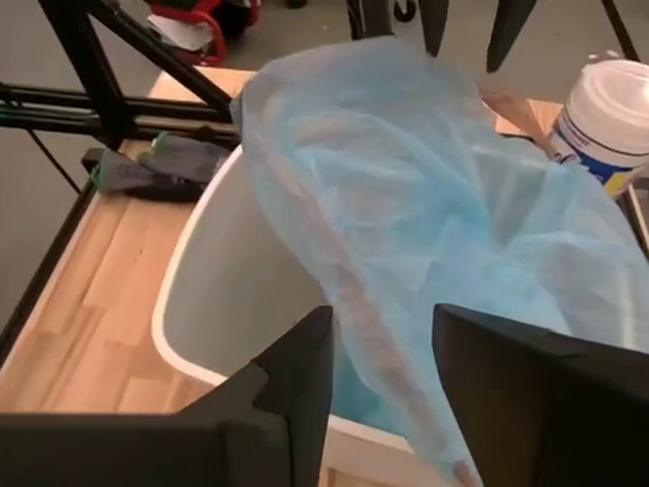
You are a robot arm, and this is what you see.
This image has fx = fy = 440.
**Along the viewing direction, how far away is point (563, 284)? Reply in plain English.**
The depth of point (563, 284) is 22.3 cm.

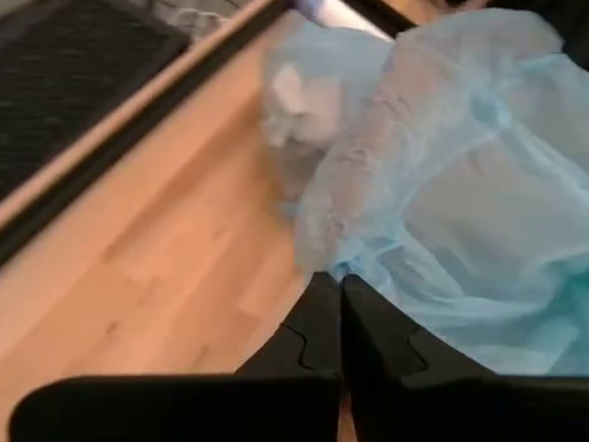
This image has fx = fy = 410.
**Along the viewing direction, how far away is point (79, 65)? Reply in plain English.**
The depth of point (79, 65) is 76.4 cm.

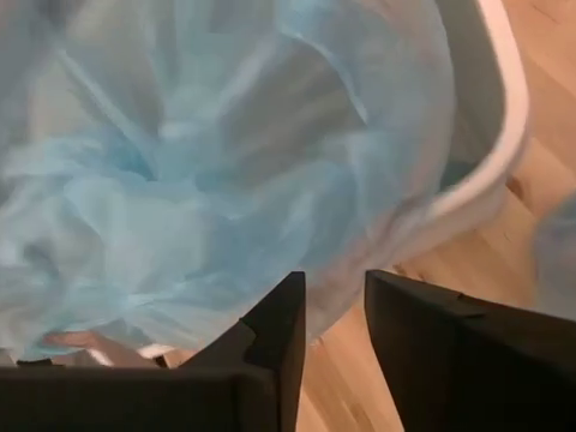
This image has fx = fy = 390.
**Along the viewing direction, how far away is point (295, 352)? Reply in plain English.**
The depth of point (295, 352) is 8.5 cm.

